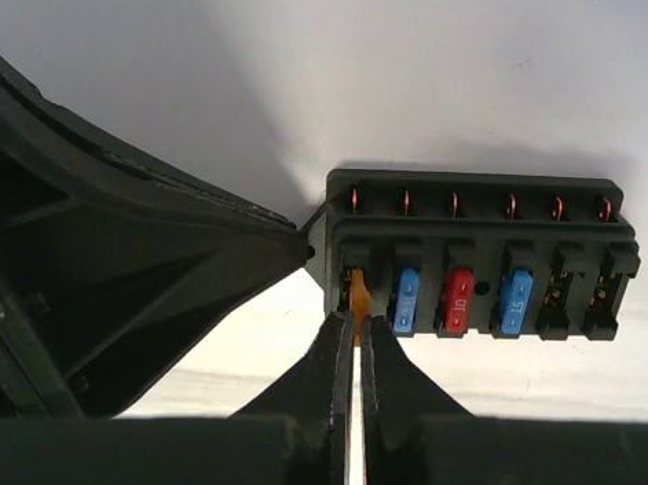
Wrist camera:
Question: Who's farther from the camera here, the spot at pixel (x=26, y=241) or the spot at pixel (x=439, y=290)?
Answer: the spot at pixel (x=439, y=290)

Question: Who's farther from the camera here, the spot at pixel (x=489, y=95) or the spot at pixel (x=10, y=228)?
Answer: the spot at pixel (x=489, y=95)

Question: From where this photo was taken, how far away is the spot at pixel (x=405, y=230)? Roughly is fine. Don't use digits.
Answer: sixteen centimetres

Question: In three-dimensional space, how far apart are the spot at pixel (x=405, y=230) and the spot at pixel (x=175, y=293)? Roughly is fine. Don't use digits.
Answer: seven centimetres

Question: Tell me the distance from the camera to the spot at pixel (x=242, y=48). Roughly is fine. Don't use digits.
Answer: sixteen centimetres

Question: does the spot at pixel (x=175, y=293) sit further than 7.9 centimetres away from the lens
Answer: yes

